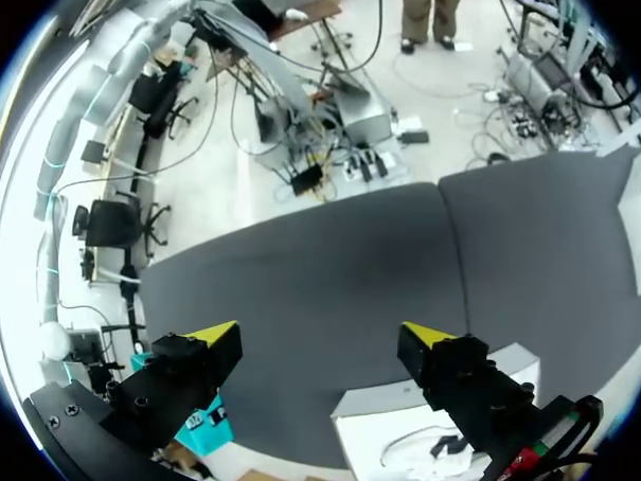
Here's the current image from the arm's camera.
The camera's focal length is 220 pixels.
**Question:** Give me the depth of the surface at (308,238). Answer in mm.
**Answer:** About 480 mm.

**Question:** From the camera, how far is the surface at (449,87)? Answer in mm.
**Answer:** About 1087 mm.

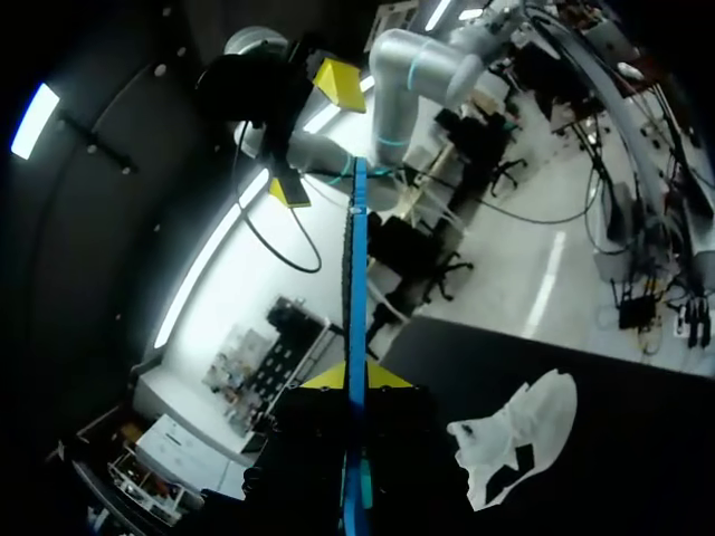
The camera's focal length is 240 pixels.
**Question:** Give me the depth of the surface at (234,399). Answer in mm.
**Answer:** About 2822 mm.

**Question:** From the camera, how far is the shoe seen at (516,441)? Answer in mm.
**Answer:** About 189 mm.

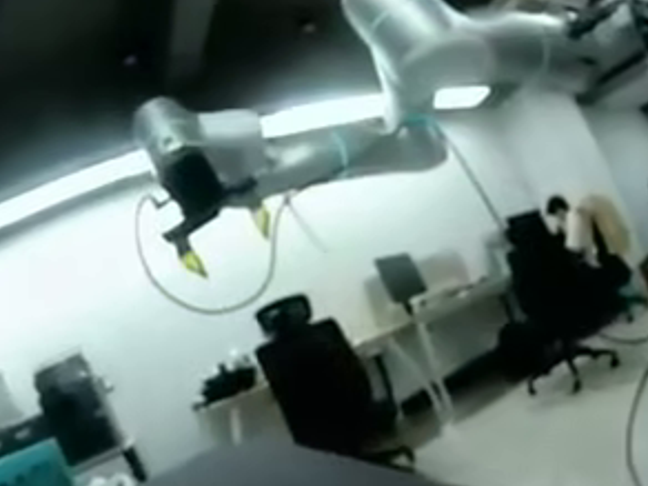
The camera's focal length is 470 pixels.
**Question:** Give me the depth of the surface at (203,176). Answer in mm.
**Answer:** About 598 mm.

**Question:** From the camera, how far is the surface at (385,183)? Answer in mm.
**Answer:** About 4069 mm.

